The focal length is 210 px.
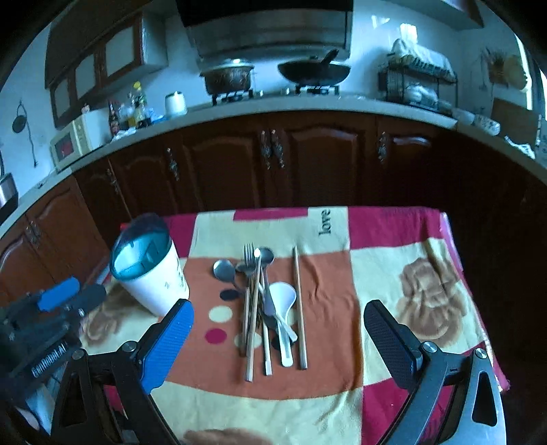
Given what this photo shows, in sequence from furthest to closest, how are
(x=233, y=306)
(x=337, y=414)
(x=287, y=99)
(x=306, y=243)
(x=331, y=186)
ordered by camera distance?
(x=331, y=186) > (x=287, y=99) > (x=306, y=243) > (x=233, y=306) > (x=337, y=414)

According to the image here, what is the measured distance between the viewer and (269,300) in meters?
0.325

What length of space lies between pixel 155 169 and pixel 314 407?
3.227ft

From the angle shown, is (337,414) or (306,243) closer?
(337,414)

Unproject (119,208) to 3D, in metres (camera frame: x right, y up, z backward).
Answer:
(-0.857, 0.192, -0.923)

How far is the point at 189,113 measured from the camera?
2.053 ft

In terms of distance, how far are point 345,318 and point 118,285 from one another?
1.602 ft

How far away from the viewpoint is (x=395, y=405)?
174 mm

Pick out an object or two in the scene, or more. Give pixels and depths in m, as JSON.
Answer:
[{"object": "white plastic spoon", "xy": [283, 294], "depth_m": 0.339}, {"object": "metal fork", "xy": [249, 255], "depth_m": 0.400}, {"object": "patchwork cloth", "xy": [393, 274], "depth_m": 0.348}, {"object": "white utensil holder", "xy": [156, 279], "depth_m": 0.269}]

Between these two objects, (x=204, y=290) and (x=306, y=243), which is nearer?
(x=204, y=290)

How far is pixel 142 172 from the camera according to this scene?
0.797 metres

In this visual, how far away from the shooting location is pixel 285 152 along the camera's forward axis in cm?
73.4

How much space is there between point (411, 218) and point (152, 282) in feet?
1.690

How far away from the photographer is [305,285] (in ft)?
1.176

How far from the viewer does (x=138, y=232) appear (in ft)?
1.054

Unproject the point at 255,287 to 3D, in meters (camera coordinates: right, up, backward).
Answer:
(-0.032, -0.074, -0.347)

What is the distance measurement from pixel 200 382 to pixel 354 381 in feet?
0.681

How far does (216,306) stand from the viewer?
13.38 inches
